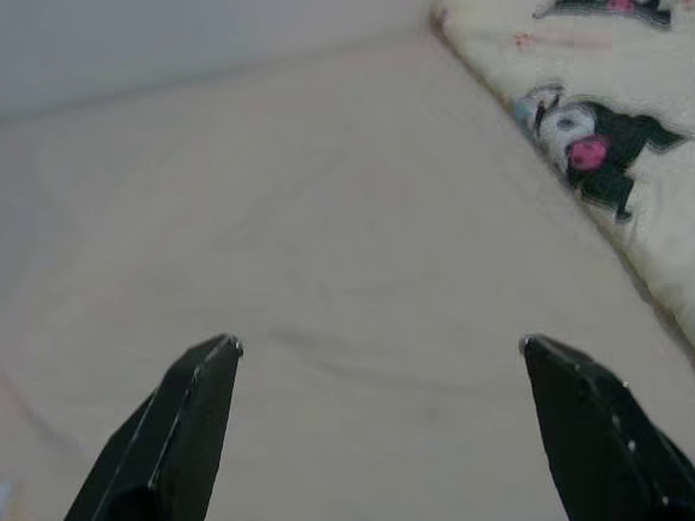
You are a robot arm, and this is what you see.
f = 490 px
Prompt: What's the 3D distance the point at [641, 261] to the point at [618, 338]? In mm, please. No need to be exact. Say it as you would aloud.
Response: eighty-eight millimetres

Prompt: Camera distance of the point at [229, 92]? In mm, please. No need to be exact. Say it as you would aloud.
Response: eight hundred ninety millimetres

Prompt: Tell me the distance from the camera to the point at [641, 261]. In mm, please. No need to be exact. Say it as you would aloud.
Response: four hundred ninety-nine millimetres

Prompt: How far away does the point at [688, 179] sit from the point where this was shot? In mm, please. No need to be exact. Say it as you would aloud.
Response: five hundred forty-four millimetres

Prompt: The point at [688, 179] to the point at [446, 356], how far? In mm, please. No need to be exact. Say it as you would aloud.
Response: three hundred forty-three millimetres

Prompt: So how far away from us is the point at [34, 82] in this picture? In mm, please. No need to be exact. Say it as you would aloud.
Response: eight hundred ninety-five millimetres

